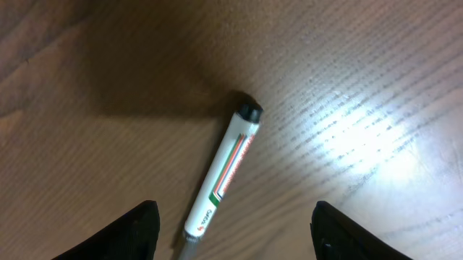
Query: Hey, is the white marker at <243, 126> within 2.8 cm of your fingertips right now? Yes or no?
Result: no
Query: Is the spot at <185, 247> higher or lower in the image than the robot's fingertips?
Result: lower
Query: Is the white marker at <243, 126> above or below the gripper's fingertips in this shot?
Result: above
